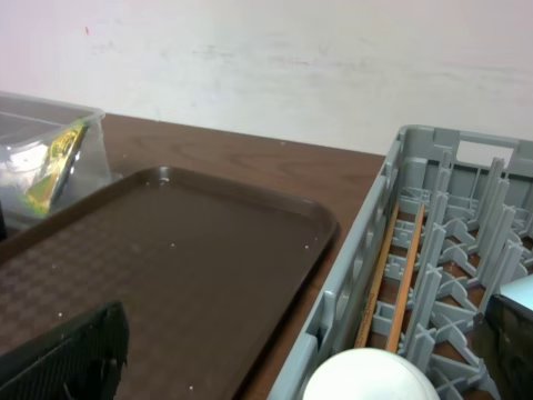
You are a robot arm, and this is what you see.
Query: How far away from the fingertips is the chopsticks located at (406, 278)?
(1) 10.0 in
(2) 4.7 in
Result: 1
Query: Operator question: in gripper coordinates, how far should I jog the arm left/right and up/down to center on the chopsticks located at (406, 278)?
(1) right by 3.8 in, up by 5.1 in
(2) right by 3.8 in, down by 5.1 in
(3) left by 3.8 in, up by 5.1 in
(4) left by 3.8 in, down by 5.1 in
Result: 2
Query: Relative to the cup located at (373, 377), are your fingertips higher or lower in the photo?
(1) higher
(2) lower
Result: 1
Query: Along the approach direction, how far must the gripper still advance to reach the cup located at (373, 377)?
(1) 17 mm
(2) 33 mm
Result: 2
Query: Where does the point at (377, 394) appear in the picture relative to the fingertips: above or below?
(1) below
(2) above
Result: 1
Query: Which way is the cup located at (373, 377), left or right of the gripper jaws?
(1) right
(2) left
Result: 1
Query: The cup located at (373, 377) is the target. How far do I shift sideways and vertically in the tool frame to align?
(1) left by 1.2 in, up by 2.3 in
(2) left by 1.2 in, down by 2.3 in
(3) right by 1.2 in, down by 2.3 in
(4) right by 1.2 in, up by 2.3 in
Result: 3
